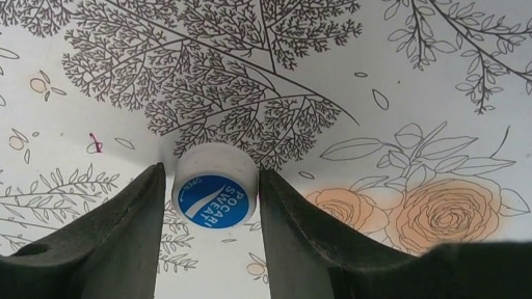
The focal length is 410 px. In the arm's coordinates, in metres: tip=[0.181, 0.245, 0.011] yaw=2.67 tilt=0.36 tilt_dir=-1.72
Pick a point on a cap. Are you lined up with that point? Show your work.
Cap: pixel (214, 200)
Spot straight below the gripper: (211, 175)
Gap right in the picture ≈ 0.003 m
Gap up in the picture ≈ -0.002 m
Picture right, in the arm's axes = (cos(yaw), sin(yaw)) = (cos(2.67), sin(2.67)) = (-0.891, 0.454)
Picture up, in the arm's axes = (-sin(yaw), cos(yaw)) = (-0.454, -0.891)
Move = gap right × picture right + gap up × picture up = 0.003 × (-0.891, 0.454) + (-0.002) × (-0.454, -0.891) = (-0.002, 0.003) m
Goal = tip + move = (0.181, 0.245) + (-0.002, 0.003) = (0.179, 0.248) m
Distance to move = √((-0.002)² + 0.003²) = 0.004 m
Lined up (within 0.02 m)? 0.004 < 0.02, so yes
